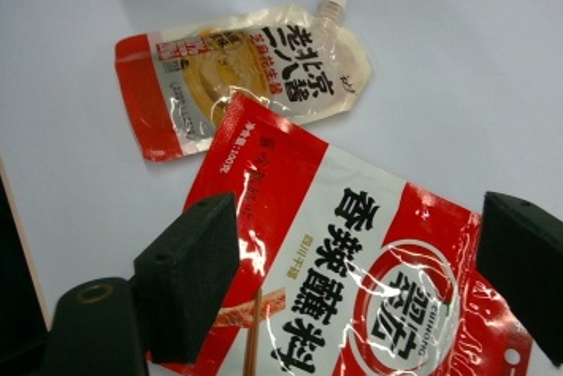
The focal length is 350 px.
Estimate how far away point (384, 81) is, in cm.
25.6
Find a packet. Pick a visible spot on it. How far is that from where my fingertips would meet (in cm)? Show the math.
Where the fingertips would meet: at (356, 210), depth ≈ 11.2 cm
Packet: at (281, 54), depth ≈ 23.1 cm
Ahead = object depth − fingertip depth = 23.1 − 11.2 = 11.9 cm
Right of the fingertips ≈ -4.1 cm
Down from the fingertips ≈ -9.7 cm
Straight-line distance = √(ahead² + right² + down²) = √(11.9² + (-4.1)² + (-9.7)²) = 15.9 cm
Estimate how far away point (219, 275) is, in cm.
8.6
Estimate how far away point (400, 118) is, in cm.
24.9
